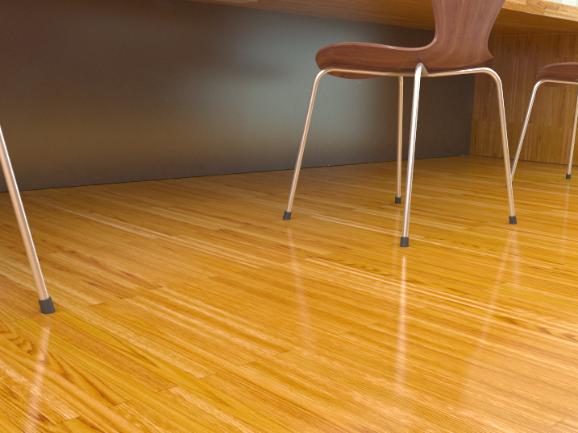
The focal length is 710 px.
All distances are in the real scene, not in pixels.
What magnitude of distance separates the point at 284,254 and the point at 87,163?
1.02 metres

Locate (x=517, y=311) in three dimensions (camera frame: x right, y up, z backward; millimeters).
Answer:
(332, -137, -1015)

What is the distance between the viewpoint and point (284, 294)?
1087 millimetres

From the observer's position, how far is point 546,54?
3.08 meters

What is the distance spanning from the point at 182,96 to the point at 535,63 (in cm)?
166

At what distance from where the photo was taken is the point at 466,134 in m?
3.39

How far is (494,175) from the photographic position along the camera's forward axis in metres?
2.65

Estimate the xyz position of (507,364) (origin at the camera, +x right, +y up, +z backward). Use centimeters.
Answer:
(25, -17, -81)

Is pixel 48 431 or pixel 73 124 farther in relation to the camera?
pixel 73 124

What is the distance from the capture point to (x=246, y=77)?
2.49m

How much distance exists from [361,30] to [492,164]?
798mm

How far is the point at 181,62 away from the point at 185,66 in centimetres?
2

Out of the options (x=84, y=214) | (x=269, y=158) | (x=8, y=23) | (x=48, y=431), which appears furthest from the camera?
(x=269, y=158)

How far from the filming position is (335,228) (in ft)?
5.21

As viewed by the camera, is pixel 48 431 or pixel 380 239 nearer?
pixel 48 431

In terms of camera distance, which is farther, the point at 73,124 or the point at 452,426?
the point at 73,124

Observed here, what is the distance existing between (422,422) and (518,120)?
9.13 feet

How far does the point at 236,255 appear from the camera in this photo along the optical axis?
1327 mm

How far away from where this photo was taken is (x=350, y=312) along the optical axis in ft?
3.28

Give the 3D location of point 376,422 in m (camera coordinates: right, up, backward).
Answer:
(0.08, -0.20, -0.67)

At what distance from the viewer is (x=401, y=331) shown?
0.93m

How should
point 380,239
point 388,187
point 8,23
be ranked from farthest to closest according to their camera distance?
point 388,187, point 8,23, point 380,239

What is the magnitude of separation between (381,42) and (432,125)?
501 millimetres
